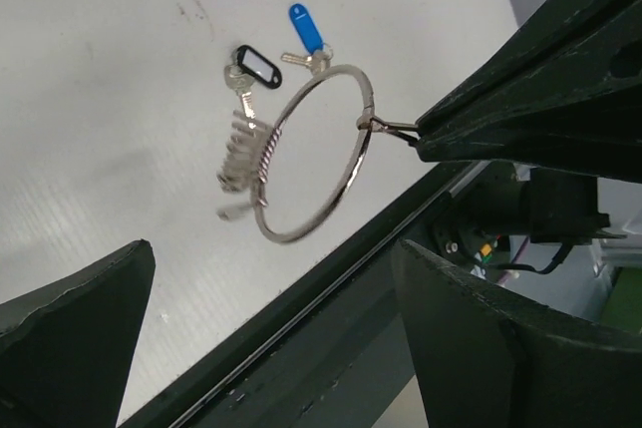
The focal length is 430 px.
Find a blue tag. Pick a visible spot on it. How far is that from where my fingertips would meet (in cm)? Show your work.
Where the fingertips would meet: at (273, 249), depth ~ 14.9 cm
Blue tag: at (300, 19), depth ~ 38.6 cm
Ahead = object depth - fingertip depth = 38.6 - 14.9 = 23.7 cm
Right of the fingertips ~ 2.2 cm
Down from the fingertips ~ -17.6 cm
Straight-line distance = sqrt(ahead**2 + right**2 + down**2) = sqrt(23.7**2 + 2.2**2 + (-17.6)**2) = 29.6 cm
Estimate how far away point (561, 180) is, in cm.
41.9
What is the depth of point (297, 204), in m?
0.37
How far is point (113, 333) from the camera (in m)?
0.11
